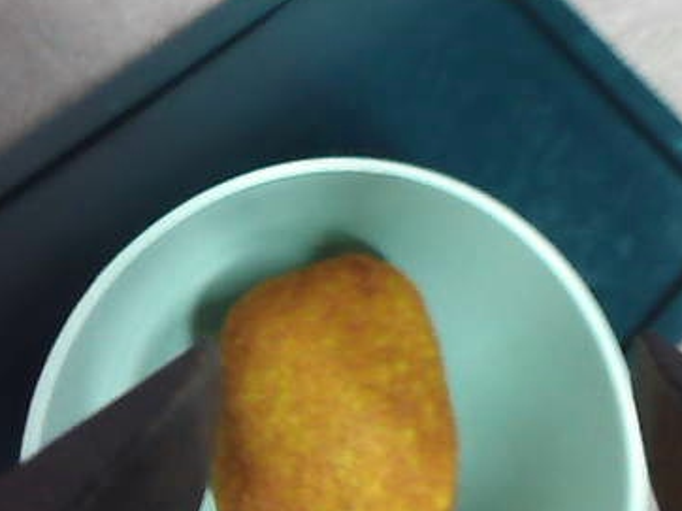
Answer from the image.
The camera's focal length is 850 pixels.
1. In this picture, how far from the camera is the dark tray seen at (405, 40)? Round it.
26 cm.
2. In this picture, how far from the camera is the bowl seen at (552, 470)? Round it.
20 cm.
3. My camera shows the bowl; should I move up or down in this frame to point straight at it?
Down.
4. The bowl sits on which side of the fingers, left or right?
Right.
